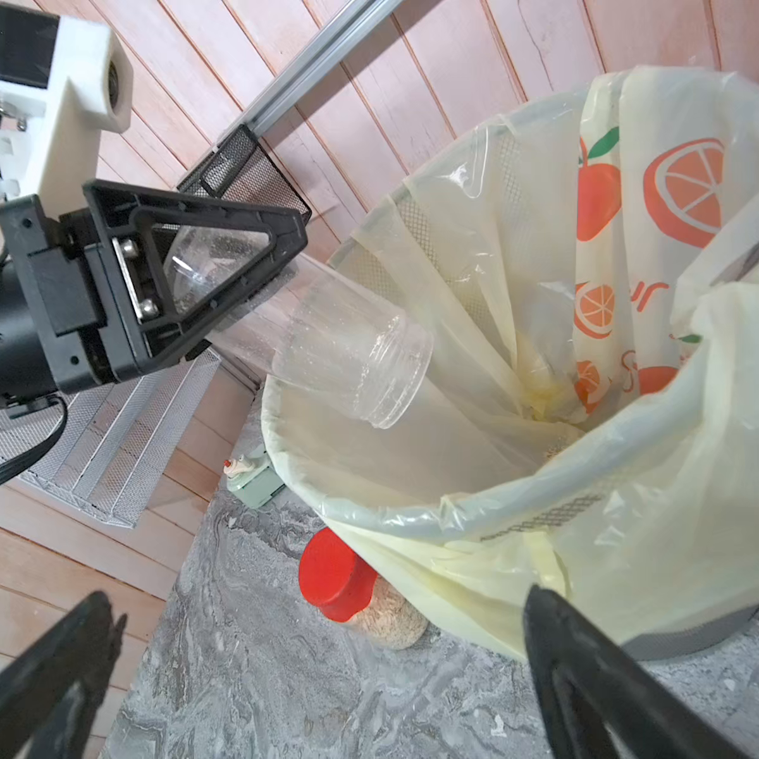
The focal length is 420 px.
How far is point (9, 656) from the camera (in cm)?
64.1
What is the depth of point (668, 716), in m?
0.060
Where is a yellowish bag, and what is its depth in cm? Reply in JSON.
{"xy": [688, 512], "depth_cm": 11.7}
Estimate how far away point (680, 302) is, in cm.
14.1
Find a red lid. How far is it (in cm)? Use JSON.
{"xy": [334, 573], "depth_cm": 36.2}
